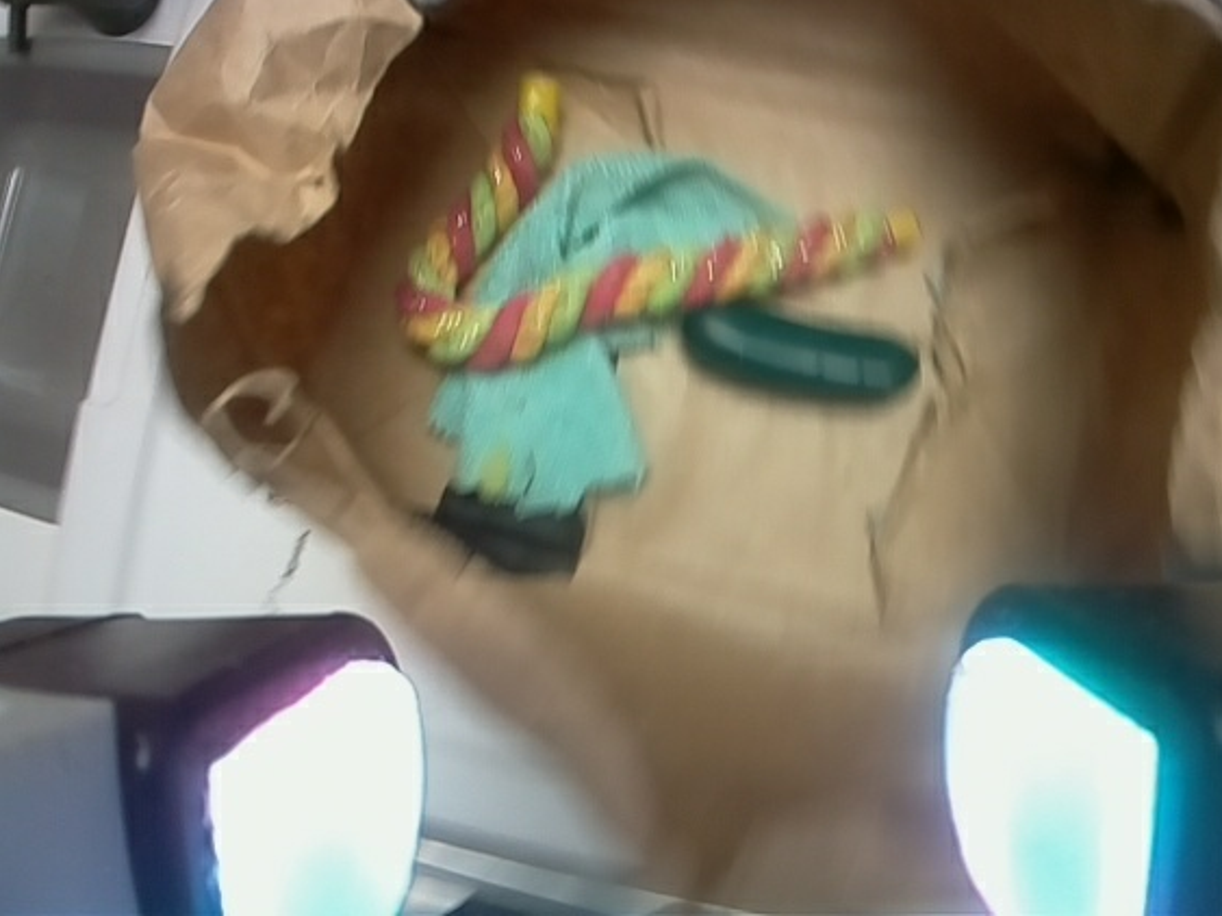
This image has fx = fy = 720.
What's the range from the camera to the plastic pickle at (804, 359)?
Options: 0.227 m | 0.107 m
0.227 m
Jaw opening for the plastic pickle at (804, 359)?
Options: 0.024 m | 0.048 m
0.024 m
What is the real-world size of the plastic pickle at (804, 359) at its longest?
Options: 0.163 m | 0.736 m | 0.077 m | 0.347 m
0.077 m
